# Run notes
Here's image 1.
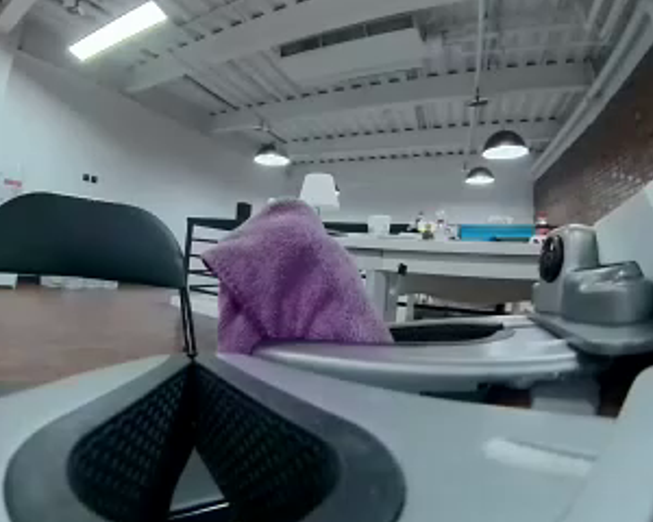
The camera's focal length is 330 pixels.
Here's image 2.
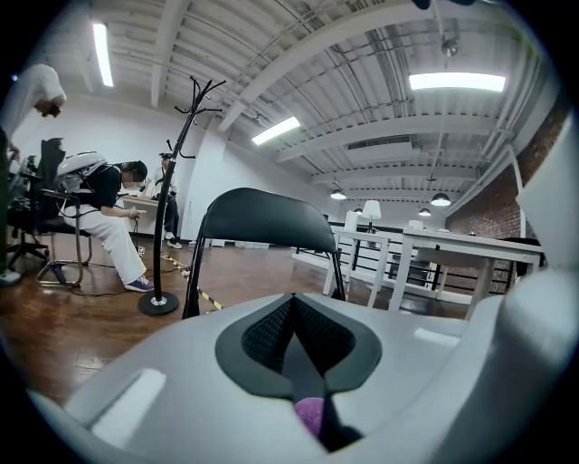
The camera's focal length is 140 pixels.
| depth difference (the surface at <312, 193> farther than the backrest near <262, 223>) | 4.7 m |
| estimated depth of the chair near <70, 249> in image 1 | 0.5 m |
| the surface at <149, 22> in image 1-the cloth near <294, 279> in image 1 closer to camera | the cloth near <294, 279> in image 1 |
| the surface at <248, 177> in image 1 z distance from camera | 5.6 m |
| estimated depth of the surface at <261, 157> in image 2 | 3.5 m |
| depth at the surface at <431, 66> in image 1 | 3.9 m |
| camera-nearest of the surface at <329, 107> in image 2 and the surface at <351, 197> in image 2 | the surface at <329, 107> in image 2 |
